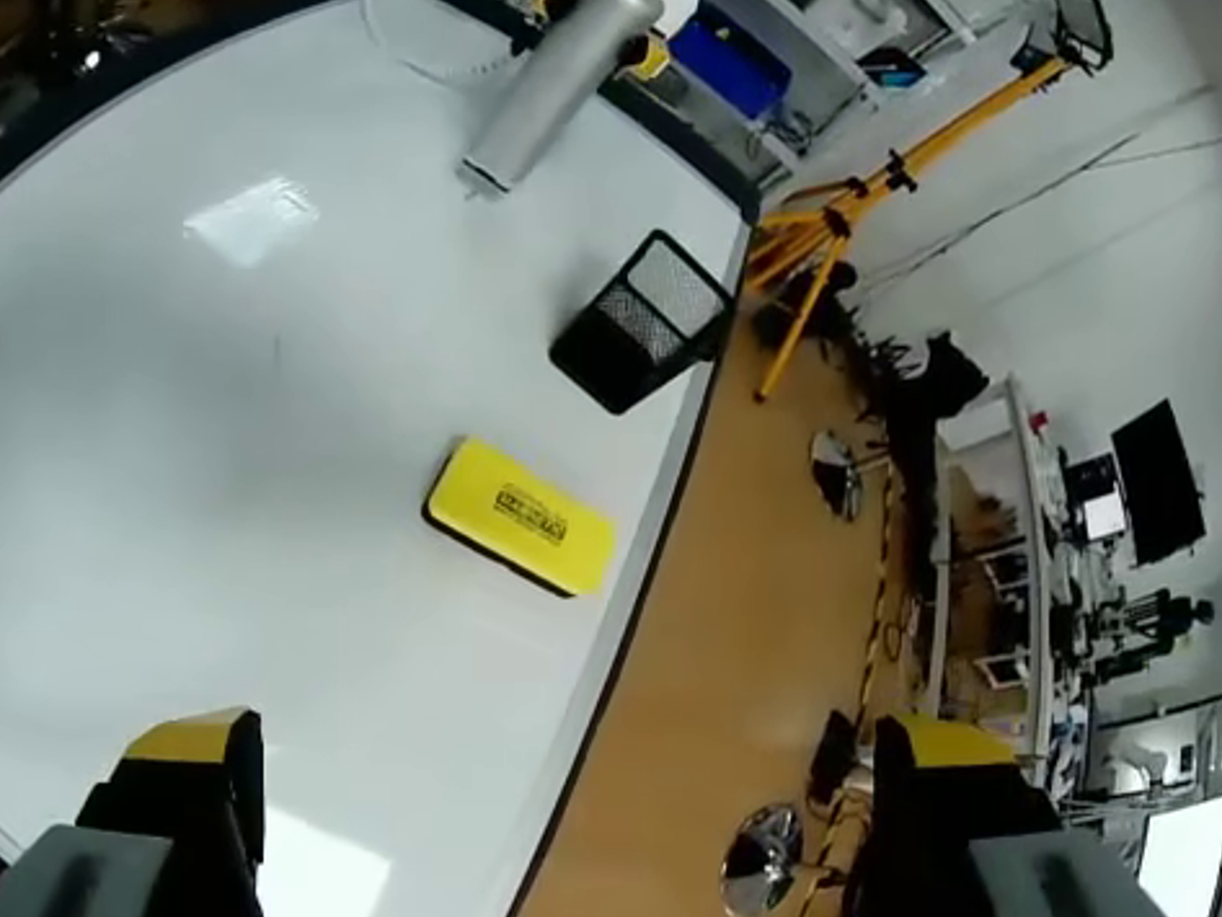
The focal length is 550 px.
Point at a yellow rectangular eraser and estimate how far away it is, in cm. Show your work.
Pixel: (489, 502)
Edge pixels: (443, 475), (605, 566)
Span in pixels = sqrt((605 - 443)^2 + (566 - 475)^2) = 186 px
Physical span: about 10.8 cm
Distance = focal length * physical span / span in pixels = 550 * 10.8 / 186 = 31.9 cm
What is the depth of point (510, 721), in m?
0.289
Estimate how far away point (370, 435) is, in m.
0.299
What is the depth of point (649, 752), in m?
1.237
